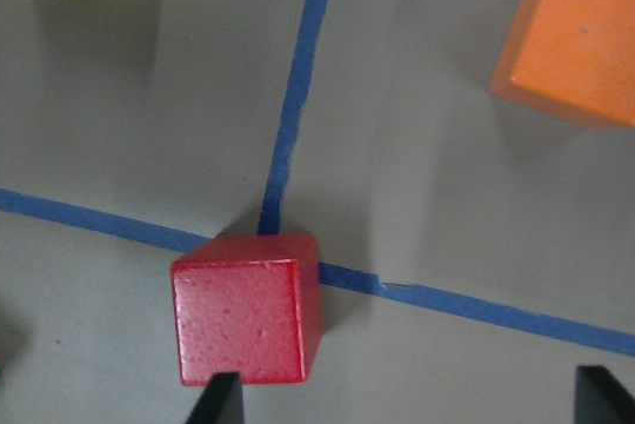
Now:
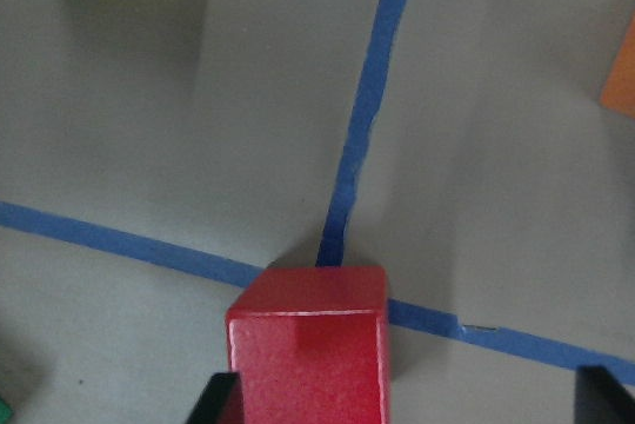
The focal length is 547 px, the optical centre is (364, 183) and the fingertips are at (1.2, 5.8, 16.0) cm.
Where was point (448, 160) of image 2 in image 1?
[365, 143]
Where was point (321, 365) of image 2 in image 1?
[249, 307]
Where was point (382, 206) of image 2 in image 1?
[312, 183]
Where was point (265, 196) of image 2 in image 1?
[212, 176]
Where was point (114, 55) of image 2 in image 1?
[82, 61]
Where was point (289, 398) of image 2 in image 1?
[223, 337]
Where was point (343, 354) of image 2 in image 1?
[268, 297]
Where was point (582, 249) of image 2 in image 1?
[480, 215]
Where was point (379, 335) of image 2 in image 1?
[297, 279]
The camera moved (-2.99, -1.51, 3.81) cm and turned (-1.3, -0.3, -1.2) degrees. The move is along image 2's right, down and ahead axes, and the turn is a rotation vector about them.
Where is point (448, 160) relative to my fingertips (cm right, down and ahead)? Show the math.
In image 1: (365, 143)
Lens distortion: small
With the camera's turn undone = (365, 143) rotated by (1.3, 0.3, 1.2) degrees = (369, 131)
Shift in x = 369 − 448 = -79 px
Pixels from centre = 369 − 364 = 5 px
Depth = (focal length × move right − pixels from centre × move ahead) ÷ shift = (547 × (-2.99) − 5 × 3.81) ÷ (-79) = (-1635.53 − 19.05) ÷ (-79) = -1654.58 ÷ (-79) = 20.9 cm
Right of the camera = (x − centre x) × depth ÷ focal length = (448 − 364) × 20.9 ÷ 547 = 3.2 cm
Down from the camera = (y − centre y) × depth ÷ focal length = (160 − 183) × 20.9 ÷ 547 = -0.9 cm
From the fingertips = (right, down, depth) − fingertips = (3.2, -0.9, 20.9) − (1.2, 5.8, 16.0) = (2.0, -6.7, 4.9) cm
Between the fingers? no
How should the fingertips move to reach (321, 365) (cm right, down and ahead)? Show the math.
In image 1: (249, 307)
Lens distortion: small
With the camera's turn undone = (249, 307) rotated by (1.3, 0.3, 1.2) degrees = (250, 292)
Shift in y = 292 − 365 = -73 px
Pixels from centre = 292 − 183 = 109 px
Depth = (focal length × move down − pixels from centre × move ahead) ÷ shift = (547 × (-1.51) − 109 × 3.81) ÷ (-73) = (-825.97 − 415.29) ÷ (-73) = -1241.26 ÷ (-73) = 17.0 cm
Right of the camera = (x − centre x) × depth ÷ focal length = (321 − 364) × 17.0 ÷ 547 = -1.3 cm
Down from the camera = (y − centre y) × depth ÷ focal length = (365 − 183) × 17.0 ÷ 547 = 5.7 cm
From the fingertips = (right, down, depth) − fingertips = (-1.3, 5.7, 17.0) − (1.2, 5.8, 16.0) = (-2.5, -0.1, 1.0) cm
Between the fingers? maybe
